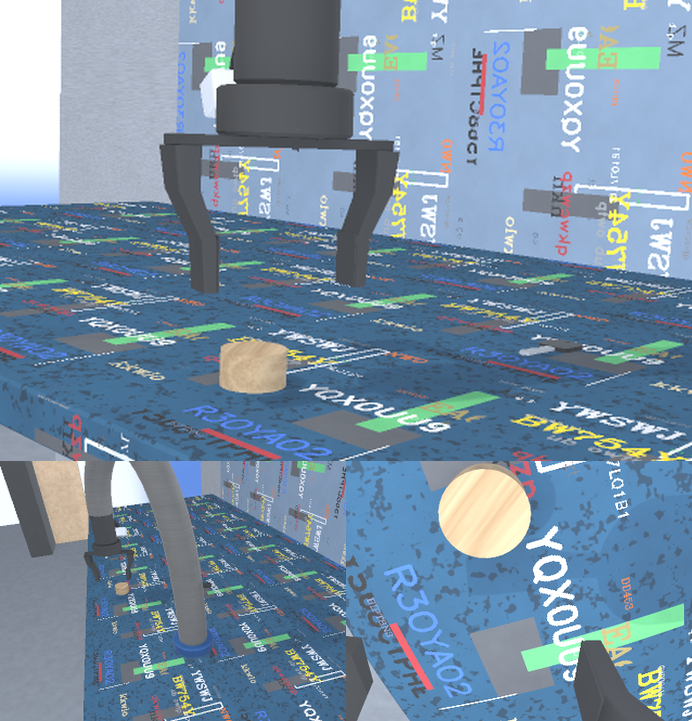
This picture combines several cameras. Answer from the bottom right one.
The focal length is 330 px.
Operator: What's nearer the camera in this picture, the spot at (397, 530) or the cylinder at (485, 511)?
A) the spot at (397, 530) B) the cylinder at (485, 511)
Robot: B)
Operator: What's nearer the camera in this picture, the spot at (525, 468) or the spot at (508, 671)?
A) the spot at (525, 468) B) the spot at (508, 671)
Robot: A)
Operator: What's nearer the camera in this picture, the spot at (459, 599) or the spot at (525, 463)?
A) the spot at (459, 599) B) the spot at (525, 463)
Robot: B)
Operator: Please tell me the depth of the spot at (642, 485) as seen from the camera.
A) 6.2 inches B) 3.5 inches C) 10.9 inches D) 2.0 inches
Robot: A)
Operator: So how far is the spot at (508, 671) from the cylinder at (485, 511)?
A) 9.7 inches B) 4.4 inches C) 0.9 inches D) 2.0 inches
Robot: B)
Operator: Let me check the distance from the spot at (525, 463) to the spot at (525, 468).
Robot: 0.1 inches
